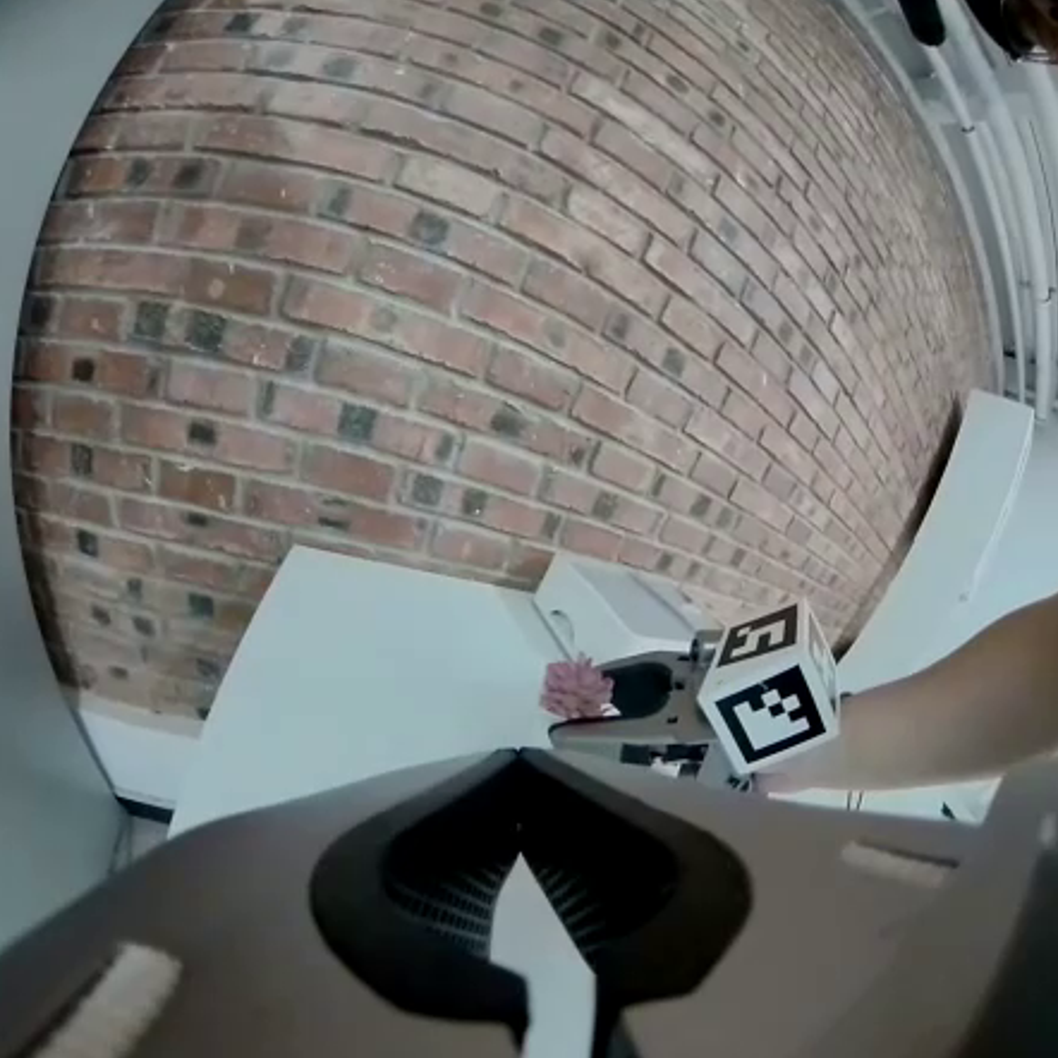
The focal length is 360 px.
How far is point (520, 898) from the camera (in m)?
0.18
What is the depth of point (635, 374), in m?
0.45
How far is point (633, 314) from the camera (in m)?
0.41
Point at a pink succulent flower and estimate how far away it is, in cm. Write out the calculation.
Pixel: (573, 690)
Edges: (542, 688), (611, 688)
Apparent size = 611 - 542 = 69 px
True size ~ 5.4 cm
Depth = focal length * true size / apparent size = 360 * 5.4 / 69 = 28.2 cm
